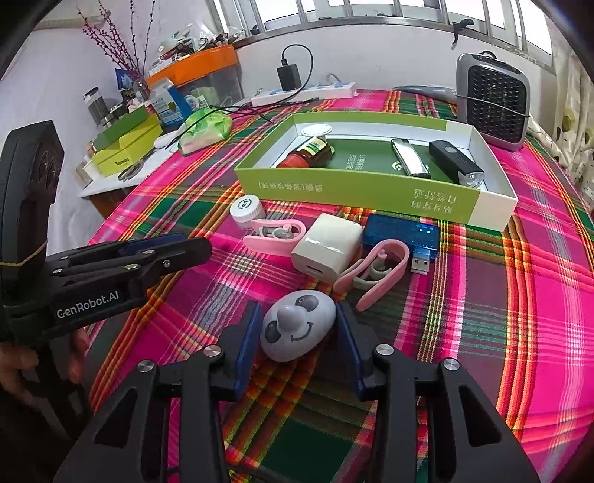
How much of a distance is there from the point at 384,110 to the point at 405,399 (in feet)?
1.357

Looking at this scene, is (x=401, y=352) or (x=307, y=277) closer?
(x=401, y=352)

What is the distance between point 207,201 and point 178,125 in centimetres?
55.1

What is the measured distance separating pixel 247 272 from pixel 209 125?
314 millimetres

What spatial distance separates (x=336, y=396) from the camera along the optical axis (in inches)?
3.82

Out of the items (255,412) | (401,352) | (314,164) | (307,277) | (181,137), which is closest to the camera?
(401,352)

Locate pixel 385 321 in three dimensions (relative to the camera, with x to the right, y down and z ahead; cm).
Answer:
(5.0, 4.1, 11.7)

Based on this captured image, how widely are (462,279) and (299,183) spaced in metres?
0.141

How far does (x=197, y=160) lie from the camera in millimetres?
334

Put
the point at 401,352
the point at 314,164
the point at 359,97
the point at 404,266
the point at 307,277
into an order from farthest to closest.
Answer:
1. the point at 359,97
2. the point at 314,164
3. the point at 307,277
4. the point at 404,266
5. the point at 401,352

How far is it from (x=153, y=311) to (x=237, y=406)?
0.106 meters

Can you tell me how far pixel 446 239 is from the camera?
0.458 ft

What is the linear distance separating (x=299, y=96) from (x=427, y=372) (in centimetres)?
53.7

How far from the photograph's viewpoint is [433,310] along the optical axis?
0.370 ft

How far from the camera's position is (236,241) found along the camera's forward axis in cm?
18.4

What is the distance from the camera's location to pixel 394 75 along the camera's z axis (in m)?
0.460

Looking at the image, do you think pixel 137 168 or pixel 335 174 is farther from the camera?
pixel 137 168

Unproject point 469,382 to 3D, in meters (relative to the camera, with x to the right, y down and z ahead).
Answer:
(0.060, 0.046, 0.051)

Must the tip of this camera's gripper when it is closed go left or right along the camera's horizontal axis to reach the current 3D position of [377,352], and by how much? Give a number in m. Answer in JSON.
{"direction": "right", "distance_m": 0.029}

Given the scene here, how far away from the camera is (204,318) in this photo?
14.3cm

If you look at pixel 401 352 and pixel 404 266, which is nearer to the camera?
pixel 401 352

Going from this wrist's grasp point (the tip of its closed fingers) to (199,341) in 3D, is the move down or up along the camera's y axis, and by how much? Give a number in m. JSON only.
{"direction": "down", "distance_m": 0.024}

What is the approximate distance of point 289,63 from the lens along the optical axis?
0.532 meters

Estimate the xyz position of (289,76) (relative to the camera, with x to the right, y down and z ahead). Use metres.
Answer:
(-0.015, -0.401, 0.420)

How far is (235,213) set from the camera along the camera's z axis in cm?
18.0

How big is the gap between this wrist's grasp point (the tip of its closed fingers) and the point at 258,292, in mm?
33

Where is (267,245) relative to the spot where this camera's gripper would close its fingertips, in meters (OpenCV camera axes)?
(-0.021, -0.039, 0.029)
